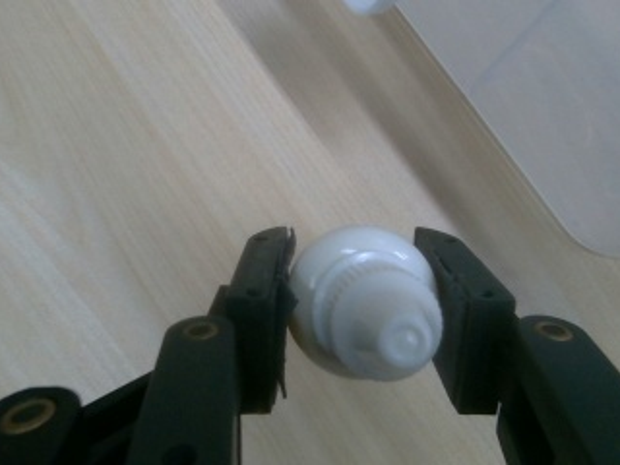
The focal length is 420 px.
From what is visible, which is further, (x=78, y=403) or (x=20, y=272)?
(x=20, y=272)

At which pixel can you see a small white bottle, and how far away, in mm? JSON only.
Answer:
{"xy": [367, 310], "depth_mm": 70}

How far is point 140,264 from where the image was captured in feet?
0.515

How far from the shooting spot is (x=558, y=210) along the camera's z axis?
0.542ft

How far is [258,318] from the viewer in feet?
0.241

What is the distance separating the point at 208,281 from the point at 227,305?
8.7cm

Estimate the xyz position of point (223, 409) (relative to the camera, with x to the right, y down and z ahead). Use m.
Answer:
(-0.011, 0.022, 0.053)

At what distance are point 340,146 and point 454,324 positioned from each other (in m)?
0.100

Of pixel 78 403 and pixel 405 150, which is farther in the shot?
pixel 405 150

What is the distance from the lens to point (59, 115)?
0.521ft

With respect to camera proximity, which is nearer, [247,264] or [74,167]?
[247,264]

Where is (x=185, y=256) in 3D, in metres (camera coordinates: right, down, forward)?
(-0.047, 0.009, 0.158)

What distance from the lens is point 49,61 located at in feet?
0.524

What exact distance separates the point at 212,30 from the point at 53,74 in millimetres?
63

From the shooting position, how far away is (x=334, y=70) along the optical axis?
6.47 inches

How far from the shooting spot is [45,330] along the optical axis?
6.07 inches

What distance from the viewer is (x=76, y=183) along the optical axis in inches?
6.21

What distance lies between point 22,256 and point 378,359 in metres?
0.147
